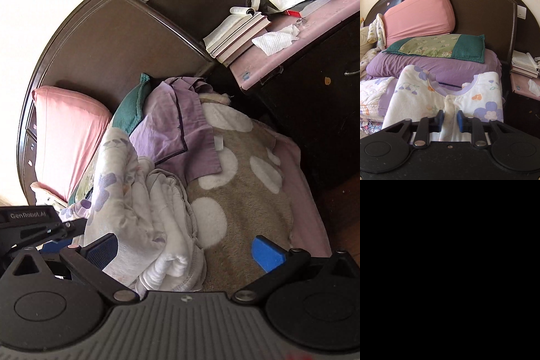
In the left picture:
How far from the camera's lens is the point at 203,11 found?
48.6 cm

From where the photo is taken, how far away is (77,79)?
0.59 meters

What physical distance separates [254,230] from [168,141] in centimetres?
16.8

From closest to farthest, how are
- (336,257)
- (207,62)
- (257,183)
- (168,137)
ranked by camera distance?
(336,257) < (257,183) < (168,137) < (207,62)

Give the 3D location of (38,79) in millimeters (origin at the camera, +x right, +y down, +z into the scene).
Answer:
(-585, -420, 627)

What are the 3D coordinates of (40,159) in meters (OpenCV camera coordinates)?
(-0.611, -0.094, 0.752)

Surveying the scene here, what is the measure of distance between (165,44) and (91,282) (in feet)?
1.81

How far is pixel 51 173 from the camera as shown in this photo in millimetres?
760

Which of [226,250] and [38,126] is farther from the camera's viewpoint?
[38,126]

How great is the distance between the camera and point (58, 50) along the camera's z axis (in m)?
0.54

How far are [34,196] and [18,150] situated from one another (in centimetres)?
35.6

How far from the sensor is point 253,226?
0.20 m

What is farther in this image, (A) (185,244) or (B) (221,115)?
(B) (221,115)

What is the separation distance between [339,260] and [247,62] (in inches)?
17.46

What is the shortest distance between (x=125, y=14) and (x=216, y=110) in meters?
0.43

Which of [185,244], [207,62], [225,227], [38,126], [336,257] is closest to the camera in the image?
[336,257]

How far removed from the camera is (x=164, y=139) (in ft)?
0.96

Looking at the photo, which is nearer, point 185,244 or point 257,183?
point 185,244

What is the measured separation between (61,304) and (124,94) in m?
0.63

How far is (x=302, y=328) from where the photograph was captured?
3.6 centimetres

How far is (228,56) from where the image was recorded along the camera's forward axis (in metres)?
0.42

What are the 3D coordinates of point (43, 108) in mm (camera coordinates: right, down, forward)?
(-500, -264, 601)

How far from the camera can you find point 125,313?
0.05 meters
